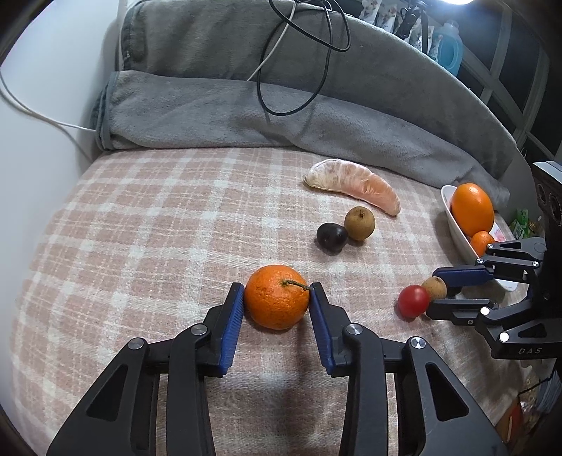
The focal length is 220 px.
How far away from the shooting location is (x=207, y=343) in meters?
0.073

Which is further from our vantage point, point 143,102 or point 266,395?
point 143,102

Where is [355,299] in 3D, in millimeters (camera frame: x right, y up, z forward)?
(55, -47, 140)

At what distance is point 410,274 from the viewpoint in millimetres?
163

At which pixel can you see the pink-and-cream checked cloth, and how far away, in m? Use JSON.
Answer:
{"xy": [147, 224], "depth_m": 0.146}

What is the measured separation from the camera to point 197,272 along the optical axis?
131mm

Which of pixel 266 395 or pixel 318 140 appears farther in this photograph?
pixel 318 140

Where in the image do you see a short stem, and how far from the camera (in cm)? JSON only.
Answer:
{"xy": [295, 283], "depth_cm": 11.0}

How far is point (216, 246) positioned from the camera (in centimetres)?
14.7

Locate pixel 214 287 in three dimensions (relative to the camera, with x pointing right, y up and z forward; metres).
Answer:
(-0.039, -0.033, 0.126)

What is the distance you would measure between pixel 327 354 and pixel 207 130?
0.783 ft

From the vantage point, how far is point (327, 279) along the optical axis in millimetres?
148

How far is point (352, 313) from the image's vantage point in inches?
5.21

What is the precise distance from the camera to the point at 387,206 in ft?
0.678

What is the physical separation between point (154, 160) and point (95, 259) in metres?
0.127

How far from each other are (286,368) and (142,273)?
107 millimetres

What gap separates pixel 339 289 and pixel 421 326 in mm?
78

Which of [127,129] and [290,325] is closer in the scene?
[290,325]

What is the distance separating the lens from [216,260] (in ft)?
0.457
